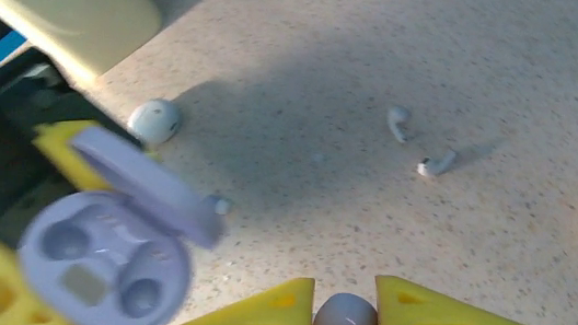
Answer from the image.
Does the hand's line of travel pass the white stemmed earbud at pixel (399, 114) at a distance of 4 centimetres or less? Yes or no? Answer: no
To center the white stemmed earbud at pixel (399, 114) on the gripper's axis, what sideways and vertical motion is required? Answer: right by 4.7 centimetres, then down by 6.5 centimetres
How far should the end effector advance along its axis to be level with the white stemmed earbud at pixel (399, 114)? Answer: 25.9 centimetres
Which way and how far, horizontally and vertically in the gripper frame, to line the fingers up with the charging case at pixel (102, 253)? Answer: left by 8.3 centimetres, then down by 2.8 centimetres
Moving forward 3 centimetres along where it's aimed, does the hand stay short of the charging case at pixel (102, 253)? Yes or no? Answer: yes
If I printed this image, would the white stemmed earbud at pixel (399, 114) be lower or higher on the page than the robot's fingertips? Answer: higher
